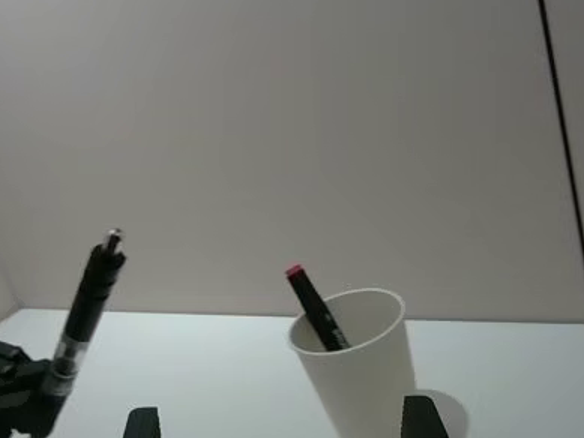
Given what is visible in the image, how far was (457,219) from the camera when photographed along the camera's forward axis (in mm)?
545

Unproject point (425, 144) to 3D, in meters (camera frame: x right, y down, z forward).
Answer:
(0.118, -0.065, 0.532)

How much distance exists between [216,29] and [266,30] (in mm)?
58

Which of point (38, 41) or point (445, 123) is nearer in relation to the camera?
point (445, 123)

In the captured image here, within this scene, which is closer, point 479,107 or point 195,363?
point 479,107

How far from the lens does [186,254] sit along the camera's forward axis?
76.1cm

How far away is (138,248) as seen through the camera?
0.796 metres

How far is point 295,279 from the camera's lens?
45.2cm

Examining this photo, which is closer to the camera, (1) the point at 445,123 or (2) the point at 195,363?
(1) the point at 445,123

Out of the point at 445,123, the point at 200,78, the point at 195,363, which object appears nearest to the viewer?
the point at 445,123

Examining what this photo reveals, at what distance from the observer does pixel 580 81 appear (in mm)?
446

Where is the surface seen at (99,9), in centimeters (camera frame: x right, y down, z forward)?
(-21.1, -22.9, 64.8)

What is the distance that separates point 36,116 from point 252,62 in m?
0.351

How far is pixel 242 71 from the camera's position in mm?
599

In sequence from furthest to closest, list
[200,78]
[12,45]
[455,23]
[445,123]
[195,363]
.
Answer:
1. [12,45]
2. [195,363]
3. [200,78]
4. [445,123]
5. [455,23]

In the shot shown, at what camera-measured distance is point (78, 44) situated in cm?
68.3

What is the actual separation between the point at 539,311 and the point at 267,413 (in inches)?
10.58

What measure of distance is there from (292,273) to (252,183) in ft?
0.734

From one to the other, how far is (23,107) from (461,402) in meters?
0.650

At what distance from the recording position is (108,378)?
0.715m

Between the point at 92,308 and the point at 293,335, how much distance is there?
253 millimetres

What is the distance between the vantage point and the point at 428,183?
1.791ft

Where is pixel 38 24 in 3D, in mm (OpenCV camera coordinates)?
(-302, -231, 699)
